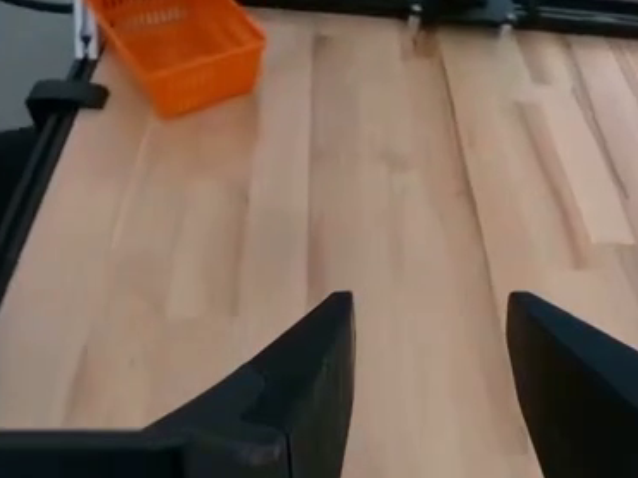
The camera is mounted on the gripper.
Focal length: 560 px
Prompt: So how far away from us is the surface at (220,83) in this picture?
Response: I'd estimate 49.5 centimetres.

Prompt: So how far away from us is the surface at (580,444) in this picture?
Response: I'd estimate 7.2 centimetres.

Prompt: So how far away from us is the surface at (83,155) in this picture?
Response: I'd estimate 46.6 centimetres.

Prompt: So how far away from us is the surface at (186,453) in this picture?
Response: I'd estimate 3.7 centimetres.

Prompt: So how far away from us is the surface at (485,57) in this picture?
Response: I'd estimate 57.8 centimetres.

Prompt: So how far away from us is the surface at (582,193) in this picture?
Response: I'd estimate 46.8 centimetres.

